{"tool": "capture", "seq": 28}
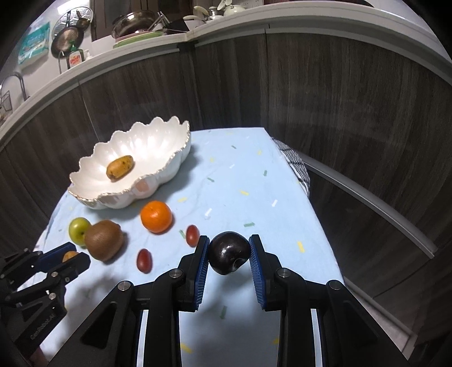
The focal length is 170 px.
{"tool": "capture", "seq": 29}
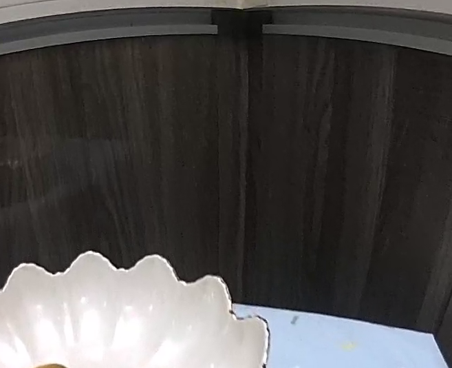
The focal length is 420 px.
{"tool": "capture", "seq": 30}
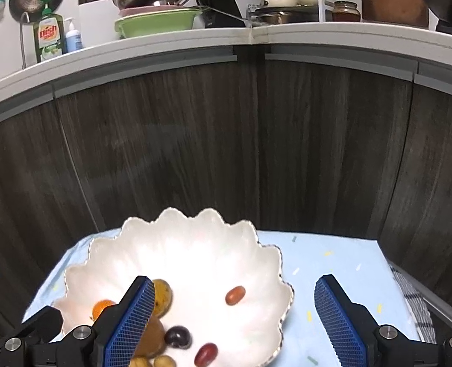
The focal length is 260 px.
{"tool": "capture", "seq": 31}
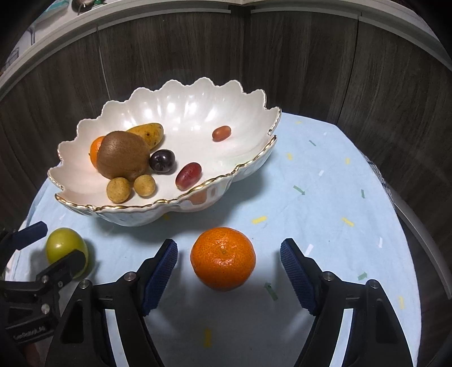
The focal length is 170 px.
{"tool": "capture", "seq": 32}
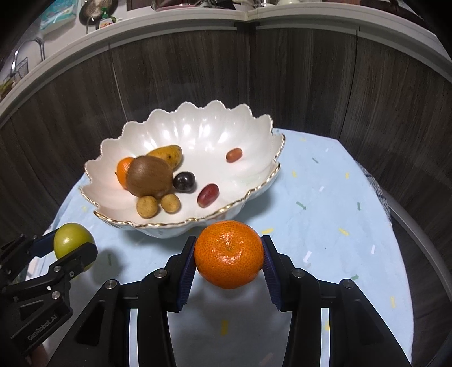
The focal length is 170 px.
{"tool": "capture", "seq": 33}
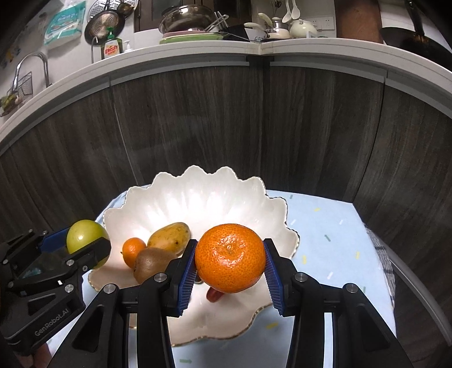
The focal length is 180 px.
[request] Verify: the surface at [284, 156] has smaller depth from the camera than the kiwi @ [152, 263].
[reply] nope
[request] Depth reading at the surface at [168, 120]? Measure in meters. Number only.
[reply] 0.443
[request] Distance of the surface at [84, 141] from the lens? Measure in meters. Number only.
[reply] 0.350
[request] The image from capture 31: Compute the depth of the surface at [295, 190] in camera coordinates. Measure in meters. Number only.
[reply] 0.180
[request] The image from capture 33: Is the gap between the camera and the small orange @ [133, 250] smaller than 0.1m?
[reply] nope
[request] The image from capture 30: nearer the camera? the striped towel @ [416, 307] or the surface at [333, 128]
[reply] striped towel @ [416, 307]
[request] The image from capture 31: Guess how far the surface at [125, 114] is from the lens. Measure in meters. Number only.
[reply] 0.236
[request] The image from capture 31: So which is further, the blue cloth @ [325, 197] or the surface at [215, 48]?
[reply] surface at [215, 48]
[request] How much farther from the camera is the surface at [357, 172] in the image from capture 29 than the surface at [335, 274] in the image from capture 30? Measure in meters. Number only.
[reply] 0.139
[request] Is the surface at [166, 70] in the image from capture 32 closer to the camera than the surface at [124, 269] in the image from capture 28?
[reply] nope
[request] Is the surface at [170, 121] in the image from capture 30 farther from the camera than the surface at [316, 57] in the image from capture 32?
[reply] yep
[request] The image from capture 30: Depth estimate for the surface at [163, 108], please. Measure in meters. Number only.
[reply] 0.517
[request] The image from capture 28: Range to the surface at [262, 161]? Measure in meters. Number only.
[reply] 0.316
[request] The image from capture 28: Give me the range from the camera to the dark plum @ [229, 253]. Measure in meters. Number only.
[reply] 0.101
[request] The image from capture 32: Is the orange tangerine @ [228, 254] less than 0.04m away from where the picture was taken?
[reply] nope
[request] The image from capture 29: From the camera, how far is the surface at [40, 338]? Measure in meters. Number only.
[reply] 0.322
